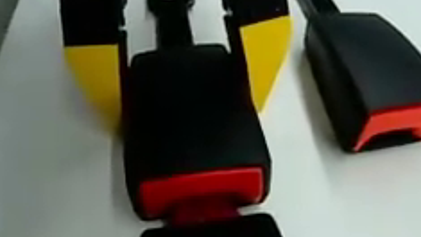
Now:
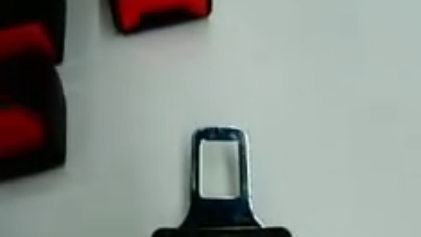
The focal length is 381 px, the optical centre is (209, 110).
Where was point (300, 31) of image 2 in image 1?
out of view
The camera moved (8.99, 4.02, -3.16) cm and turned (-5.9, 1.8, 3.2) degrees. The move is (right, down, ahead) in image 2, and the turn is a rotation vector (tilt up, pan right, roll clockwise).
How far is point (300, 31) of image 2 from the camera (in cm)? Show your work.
Match in image 1: out of view, so can't triangulate
Depth by eye ≈ 19.9 cm
